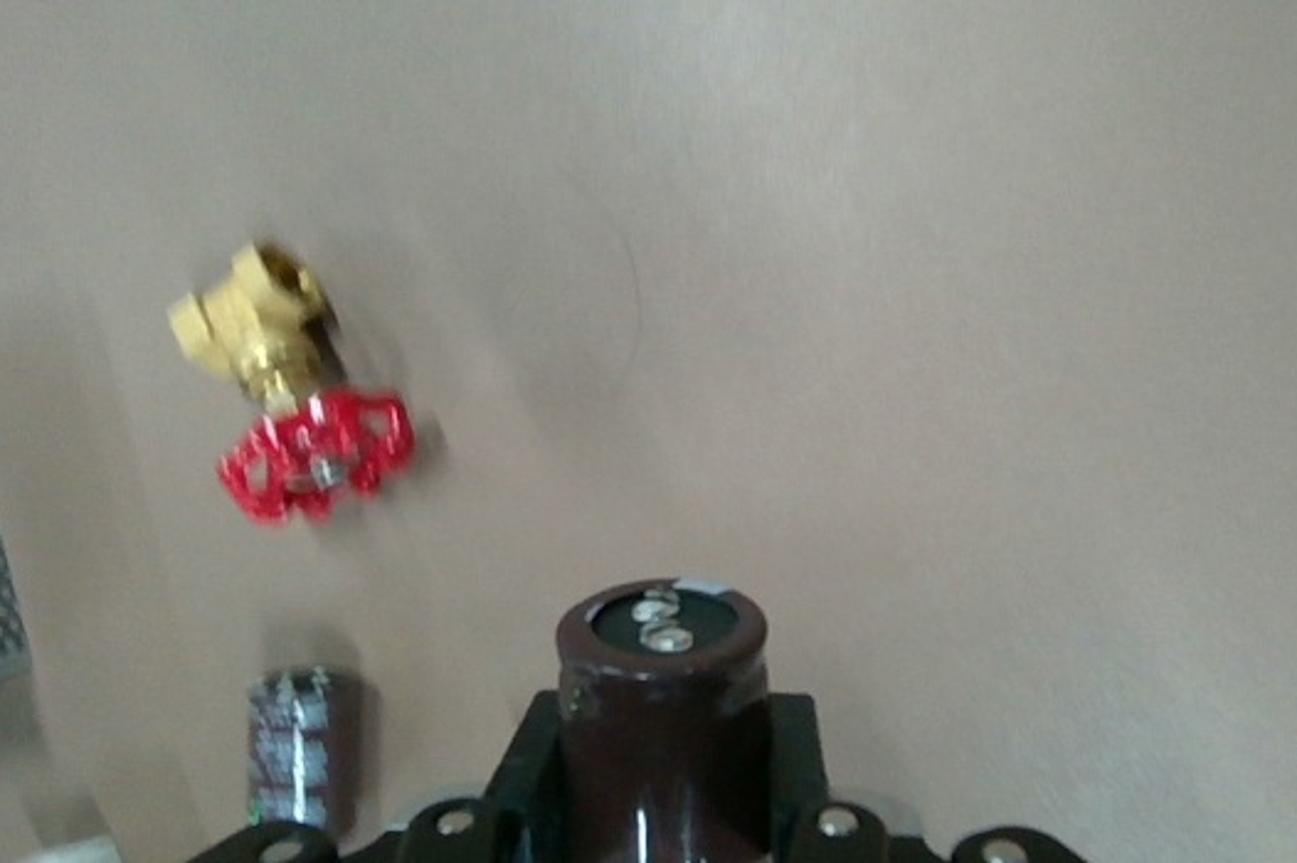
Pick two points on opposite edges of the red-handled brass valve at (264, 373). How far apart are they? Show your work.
Actual span ≈ 6.8 cm
Opposite edges: (207, 293), (345, 488)
Span in pixels = √((345 − 207)² + (488 − 293)²) = 239 px
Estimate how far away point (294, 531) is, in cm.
29.1
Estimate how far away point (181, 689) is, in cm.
30.0
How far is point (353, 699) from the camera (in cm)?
28.9
